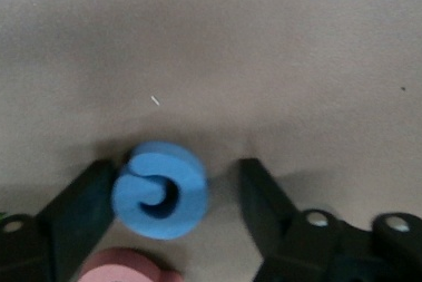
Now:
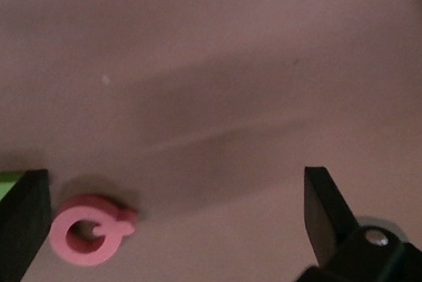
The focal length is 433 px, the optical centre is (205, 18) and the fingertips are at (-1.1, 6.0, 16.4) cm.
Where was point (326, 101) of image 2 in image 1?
out of view
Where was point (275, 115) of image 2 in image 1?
[371, 156]
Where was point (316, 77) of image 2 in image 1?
out of view
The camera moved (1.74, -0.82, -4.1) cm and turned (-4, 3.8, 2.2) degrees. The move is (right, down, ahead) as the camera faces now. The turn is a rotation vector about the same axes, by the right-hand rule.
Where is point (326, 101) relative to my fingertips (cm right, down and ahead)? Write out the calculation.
Match in image 1: out of view, so can't triangulate
Depth by eye: about 19.5 cm
Right of the camera = (x - centre x) * depth / focal length = (326 - 205) * 19.5 / 433 = 5.4 cm
Down from the camera = (y - centre y) * depth / focal length = (101 - 18) * 19.5 / 433 = 3.7 cm
From the fingertips = (right, down, depth) - fingertips = (5.4, 3.7, 19.5) - (-1.1, 6.0, 16.4) = (6.5, -2.3, 3.1) cm
Between the fingers? no
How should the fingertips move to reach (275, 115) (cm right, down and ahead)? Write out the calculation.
Match in image 1: (371, 156)
Lens distortion: small
Corrected for the turn = (371, 156) rotated by (4, -3.8, -2.2) degrees = (340, 115)
Disparity in x = 340 - 275 = 65 px
Pixels from centre = 340 - 205 = 135 px
Depth = (focal length * move right - pixels from centre * move ahead) / disparity = (433 * 1.74 - 135 * (-4.1)) / 65 = (753.42 - (-553.5)) / 65 = 1306.92 / 65 = 20.1 cm
Right of the camera = (x - centre x) * depth / focal length = (275 - 205) * 20.1 / 433 = 3.2 cm
Down from the camera = (y - centre y) * depth / focal length = (115 - 18) * 20.1 / 433 = 4.5 cm
From the fingertips = (right, down, depth) - fingertips = (3.2, 4.5, 20.1) - (-1.1, 6.0, 16.4) = (4.3, -1.5, 3.7) cm
Between the fingers? no
